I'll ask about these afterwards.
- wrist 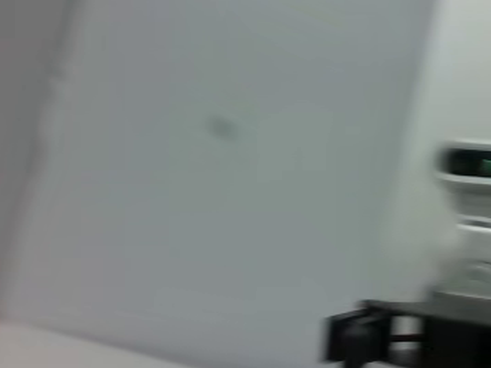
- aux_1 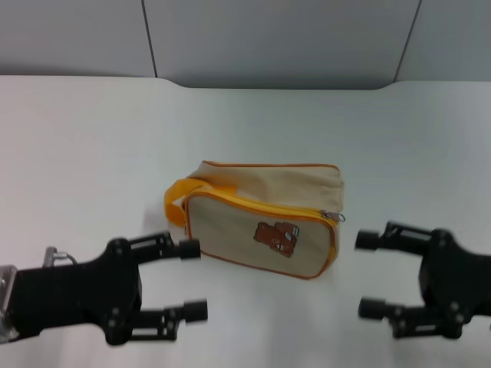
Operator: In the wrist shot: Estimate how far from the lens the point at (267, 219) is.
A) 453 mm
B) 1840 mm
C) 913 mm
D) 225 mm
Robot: C) 913 mm
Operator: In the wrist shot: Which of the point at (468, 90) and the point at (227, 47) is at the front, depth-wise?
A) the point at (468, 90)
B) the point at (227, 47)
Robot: B) the point at (227, 47)
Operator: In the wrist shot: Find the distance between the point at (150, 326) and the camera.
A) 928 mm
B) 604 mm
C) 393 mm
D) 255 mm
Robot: A) 928 mm
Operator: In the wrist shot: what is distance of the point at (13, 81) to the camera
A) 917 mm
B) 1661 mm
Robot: A) 917 mm
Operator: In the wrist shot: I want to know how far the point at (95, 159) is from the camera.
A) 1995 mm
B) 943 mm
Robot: B) 943 mm
